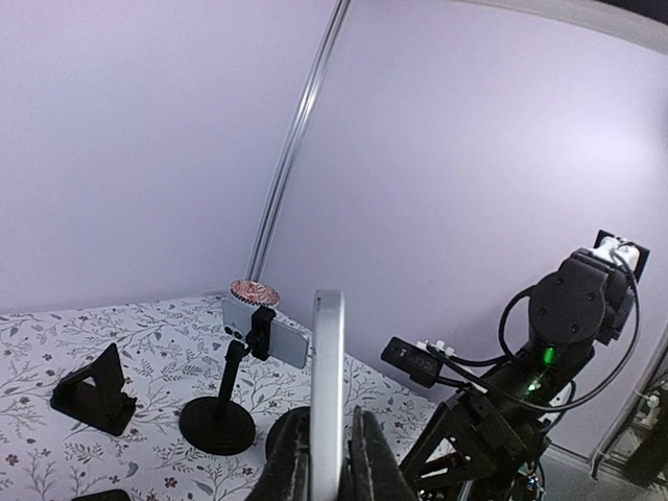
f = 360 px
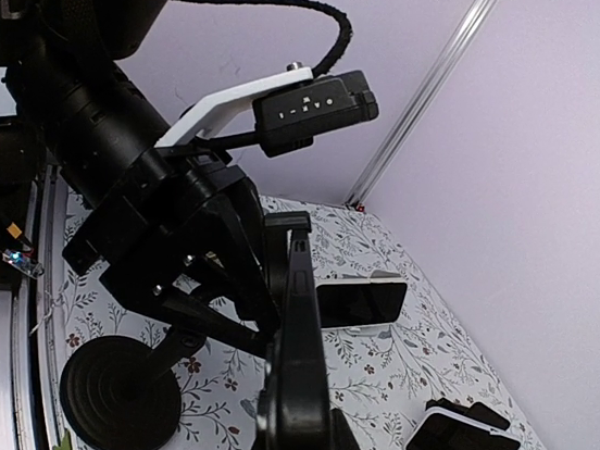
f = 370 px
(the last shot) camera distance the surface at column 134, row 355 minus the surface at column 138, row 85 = -0.233 m
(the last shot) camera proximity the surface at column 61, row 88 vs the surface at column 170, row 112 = the surface at column 61, row 88
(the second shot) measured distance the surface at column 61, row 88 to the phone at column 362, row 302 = 0.445 m
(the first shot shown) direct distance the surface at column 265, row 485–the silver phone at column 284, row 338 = 0.438 m
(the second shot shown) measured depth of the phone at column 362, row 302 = 0.500 m
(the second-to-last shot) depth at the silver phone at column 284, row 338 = 0.485 m
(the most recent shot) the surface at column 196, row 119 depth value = 0.143 m
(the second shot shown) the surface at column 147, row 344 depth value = 0.354 m
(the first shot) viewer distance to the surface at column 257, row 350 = 0.502 m
